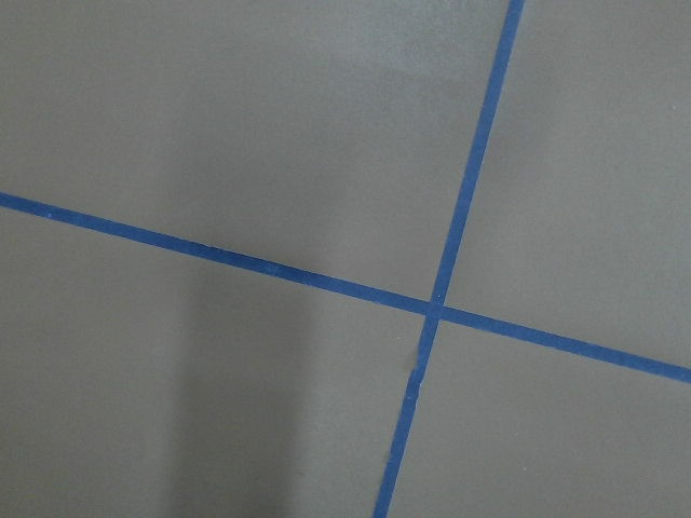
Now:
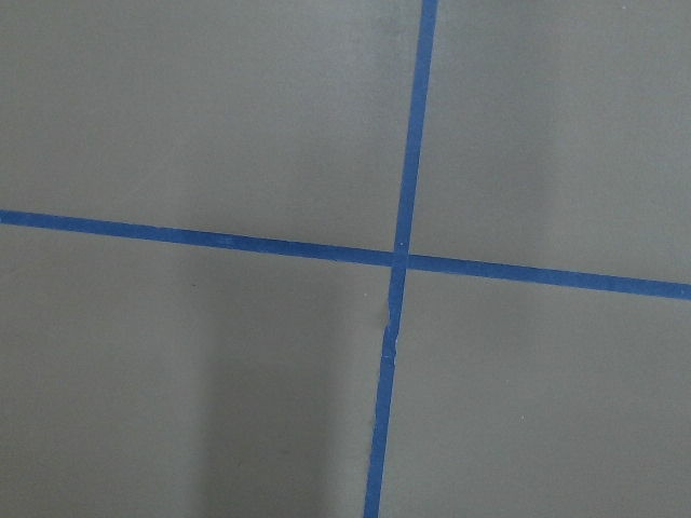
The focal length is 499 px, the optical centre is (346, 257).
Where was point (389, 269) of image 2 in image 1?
[423, 317]
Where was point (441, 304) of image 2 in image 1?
[466, 357]
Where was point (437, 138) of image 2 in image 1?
[486, 202]
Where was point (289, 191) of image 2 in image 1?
[340, 231]
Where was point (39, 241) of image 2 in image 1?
[87, 241]
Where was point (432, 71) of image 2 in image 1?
[491, 139]
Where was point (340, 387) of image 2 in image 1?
[362, 421]
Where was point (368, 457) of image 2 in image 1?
[378, 487]
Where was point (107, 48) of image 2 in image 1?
[180, 62]
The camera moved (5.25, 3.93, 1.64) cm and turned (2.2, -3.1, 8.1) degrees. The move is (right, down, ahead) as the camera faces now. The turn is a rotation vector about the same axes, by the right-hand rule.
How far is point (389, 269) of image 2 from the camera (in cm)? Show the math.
Match in image 1: (423, 317)
Lens distortion: small
With the camera's turn undone = (423, 317) rotated by (-2.2, 3.1, -8.1) degrees = (460, 324)
Shift in x = 460 - 389 = 71 px
Pixels from centre = 460 - 346 = 114 px
Depth = (focal length * move right - pixels from centre * move ahead) / shift = (499 * 5.25 - 114 * 1.64) / 71 = (2619.75 - 186.96) / 71 = 2432.79 / 71 = 34.3 cm
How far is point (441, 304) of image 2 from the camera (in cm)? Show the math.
Match in image 1: (466, 357)
Lens distortion: small
With the camera's turn undone = (466, 357) rotated by (-2.2, 3.1, -8.1) degrees = (511, 358)
Shift in x = 511 - 441 = 70 px
Pixels from centre = 511 - 346 = 165 px
Depth = (focal length * move right - pixels from centre * move ahead) / shift = (499 * 5.25 - 165 * 1.64) / 70 = (2619.75 - 270.6) / 70 = 2349.15 / 70 = 33.6 cm
